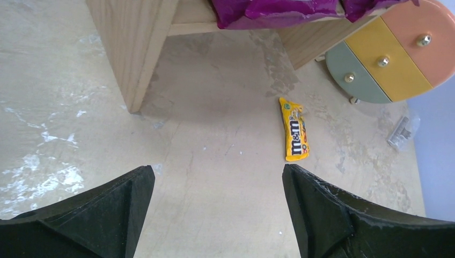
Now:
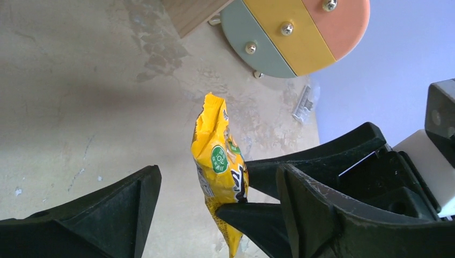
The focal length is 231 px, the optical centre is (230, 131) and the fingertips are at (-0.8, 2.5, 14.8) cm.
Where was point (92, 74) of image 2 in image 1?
[242, 89]
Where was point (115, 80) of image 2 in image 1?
[253, 94]
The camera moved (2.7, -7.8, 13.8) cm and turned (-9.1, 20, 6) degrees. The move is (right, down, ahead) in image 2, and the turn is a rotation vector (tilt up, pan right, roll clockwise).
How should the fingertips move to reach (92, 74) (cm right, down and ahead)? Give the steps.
In image 1: (242, 89)
Lens distortion: small
Corrected for the turn = (242, 89) rotated by (9.1, -20, -6) degrees = (151, 50)
Shift in x = 151 - 92 = 59 px
Pixels from centre = 151 - 230 = -79 px
Depth = (focal length × move right - pixels from centre × move ahead) / shift = (231 × 2.7 - (-79) × 13.8) / 59 = (623.7 - (-1090.2)) / 59 = 1713.9 / 59 = 29.0 cm
Right of the camera ≈ -17.6 cm
Down from the camera ≈ -7.2 cm
From the fingertips = (right, down, depth) - fingertips = (-17.6, -7.2, 29.0) - (-0.8, 2.5, 14.8) = (-16.8, -9.7, 14.2) cm
If I closed now, would that point be between the fingertips? no
